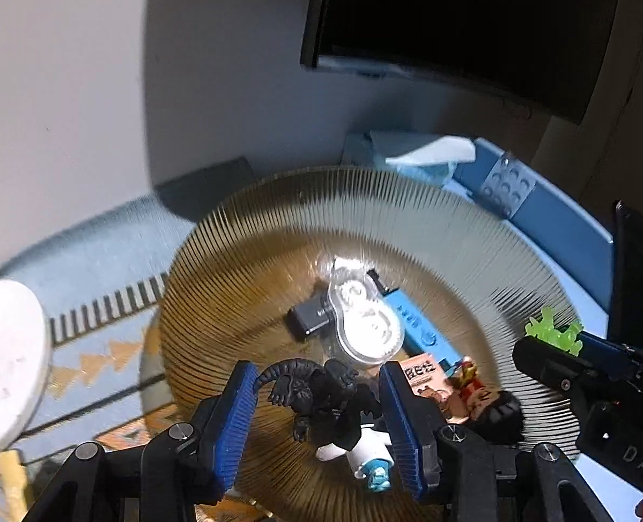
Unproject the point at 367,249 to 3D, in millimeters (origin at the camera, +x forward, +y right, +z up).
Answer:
(291, 41, 10)

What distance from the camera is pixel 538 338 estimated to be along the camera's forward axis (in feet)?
0.454

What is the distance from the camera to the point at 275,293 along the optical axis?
0.240 m

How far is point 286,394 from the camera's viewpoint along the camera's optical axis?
119 mm

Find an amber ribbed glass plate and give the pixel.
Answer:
[426, 227]

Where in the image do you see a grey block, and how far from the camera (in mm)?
[311, 318], 222 mm

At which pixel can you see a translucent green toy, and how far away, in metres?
(549, 330), 0.138 metres

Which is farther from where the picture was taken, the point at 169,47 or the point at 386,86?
the point at 386,86

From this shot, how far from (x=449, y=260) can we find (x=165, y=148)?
0.276 metres

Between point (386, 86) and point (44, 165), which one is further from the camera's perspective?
point (386, 86)

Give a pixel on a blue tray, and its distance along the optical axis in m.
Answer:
(561, 215), 0.348 m

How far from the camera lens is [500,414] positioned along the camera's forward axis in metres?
0.157

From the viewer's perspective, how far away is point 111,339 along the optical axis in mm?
196

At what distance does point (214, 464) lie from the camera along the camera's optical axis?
6.6cm

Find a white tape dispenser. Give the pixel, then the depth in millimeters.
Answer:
(367, 322), 218 millimeters

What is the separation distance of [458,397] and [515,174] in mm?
331

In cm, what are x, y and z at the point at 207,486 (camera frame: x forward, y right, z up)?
(6.2, -2.7, -5.4)

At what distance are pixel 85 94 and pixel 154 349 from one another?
204mm

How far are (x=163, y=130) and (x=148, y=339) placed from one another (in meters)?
0.178

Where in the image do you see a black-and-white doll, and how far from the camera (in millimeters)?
(364, 455), 140 millimeters

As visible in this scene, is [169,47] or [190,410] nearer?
[190,410]

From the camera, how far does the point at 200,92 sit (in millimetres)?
249

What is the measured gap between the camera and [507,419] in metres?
0.154
